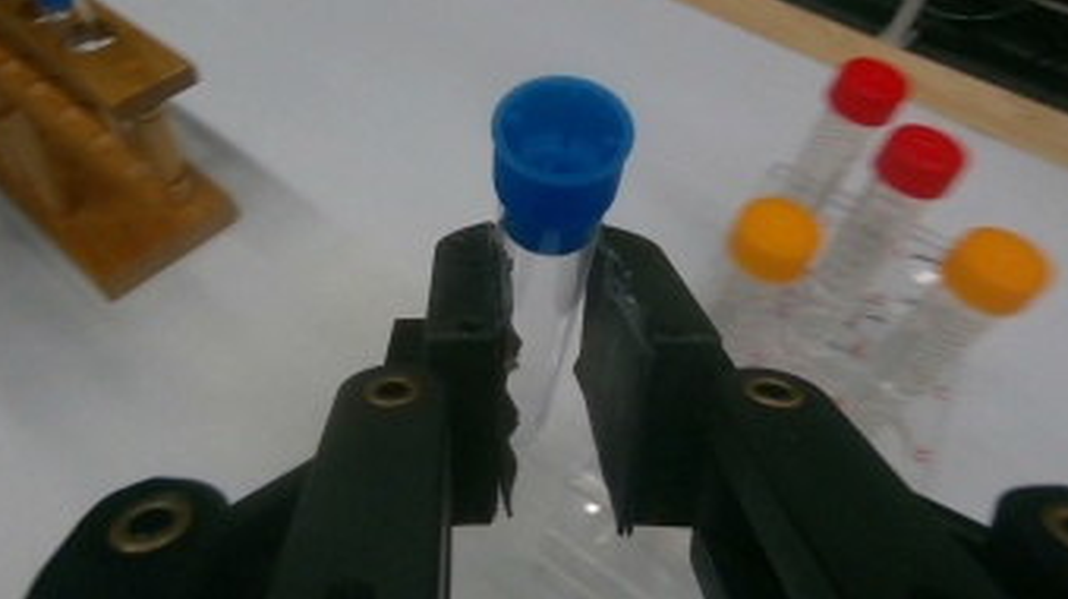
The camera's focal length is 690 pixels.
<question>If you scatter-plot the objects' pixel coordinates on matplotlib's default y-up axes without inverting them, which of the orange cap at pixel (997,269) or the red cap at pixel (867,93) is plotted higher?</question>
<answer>the orange cap</answer>
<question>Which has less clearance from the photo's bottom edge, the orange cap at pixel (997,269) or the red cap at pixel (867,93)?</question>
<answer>the orange cap</answer>
